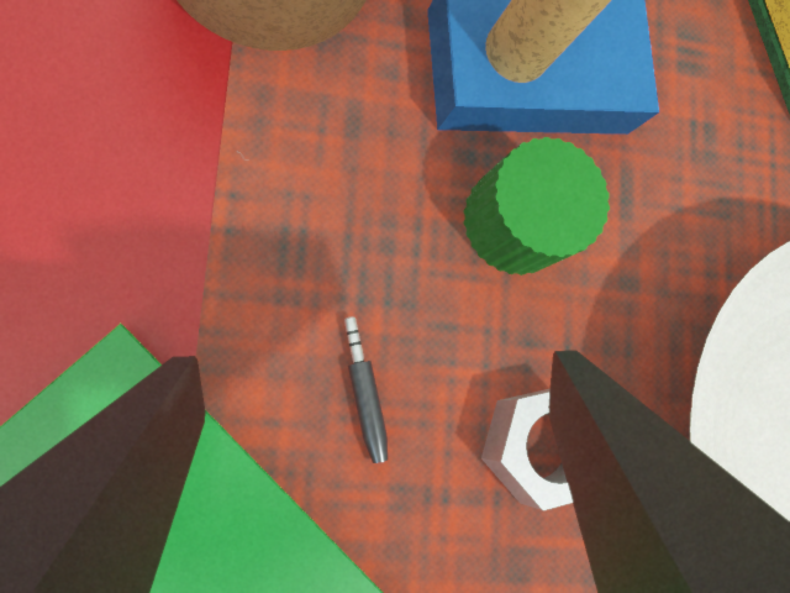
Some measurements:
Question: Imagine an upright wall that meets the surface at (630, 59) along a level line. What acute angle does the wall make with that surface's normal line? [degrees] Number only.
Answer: 0

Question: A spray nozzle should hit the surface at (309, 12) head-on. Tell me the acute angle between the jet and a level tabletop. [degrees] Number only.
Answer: 5

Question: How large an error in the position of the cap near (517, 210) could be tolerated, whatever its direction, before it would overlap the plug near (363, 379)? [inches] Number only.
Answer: 1.8

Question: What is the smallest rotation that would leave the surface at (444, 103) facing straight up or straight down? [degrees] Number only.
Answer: 90

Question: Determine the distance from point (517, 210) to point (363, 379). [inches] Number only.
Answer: 2.6

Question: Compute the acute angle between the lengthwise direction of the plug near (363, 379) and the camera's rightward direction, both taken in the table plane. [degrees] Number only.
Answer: 77

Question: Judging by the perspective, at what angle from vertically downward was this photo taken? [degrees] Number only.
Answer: 16

